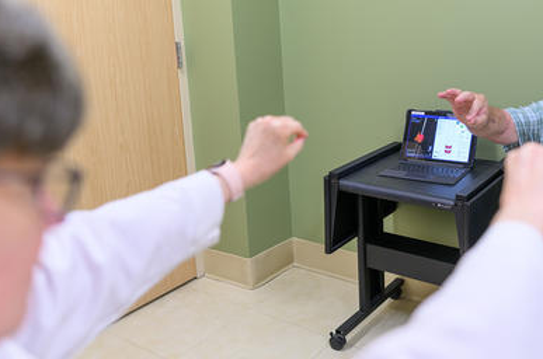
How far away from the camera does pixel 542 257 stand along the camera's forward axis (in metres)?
0.57

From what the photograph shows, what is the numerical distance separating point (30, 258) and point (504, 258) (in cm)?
45

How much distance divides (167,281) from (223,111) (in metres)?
0.91

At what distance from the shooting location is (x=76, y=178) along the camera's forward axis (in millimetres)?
622

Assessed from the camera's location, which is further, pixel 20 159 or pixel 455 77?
pixel 455 77

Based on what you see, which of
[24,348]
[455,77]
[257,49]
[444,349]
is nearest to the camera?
[444,349]

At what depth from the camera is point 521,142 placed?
76.5 inches

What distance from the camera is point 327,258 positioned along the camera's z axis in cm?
301

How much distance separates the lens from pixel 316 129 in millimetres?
2830

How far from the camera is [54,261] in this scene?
86 centimetres

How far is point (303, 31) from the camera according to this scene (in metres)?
2.73

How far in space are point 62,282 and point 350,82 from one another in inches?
79.2

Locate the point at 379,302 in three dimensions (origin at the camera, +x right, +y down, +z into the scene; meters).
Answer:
(0.50, 0.55, 2.56)

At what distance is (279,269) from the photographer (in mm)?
3111

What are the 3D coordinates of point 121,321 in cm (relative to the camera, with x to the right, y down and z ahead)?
(-68, 65, 278)

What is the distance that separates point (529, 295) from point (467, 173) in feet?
5.48

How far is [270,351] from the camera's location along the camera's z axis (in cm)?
245

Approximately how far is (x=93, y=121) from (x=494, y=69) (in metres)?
1.76

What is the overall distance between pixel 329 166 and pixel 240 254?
2.12ft

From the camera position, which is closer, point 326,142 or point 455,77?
point 455,77

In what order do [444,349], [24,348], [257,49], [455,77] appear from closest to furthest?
1. [444,349]
2. [24,348]
3. [455,77]
4. [257,49]

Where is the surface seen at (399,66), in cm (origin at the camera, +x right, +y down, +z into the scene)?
(59, -52, 246)
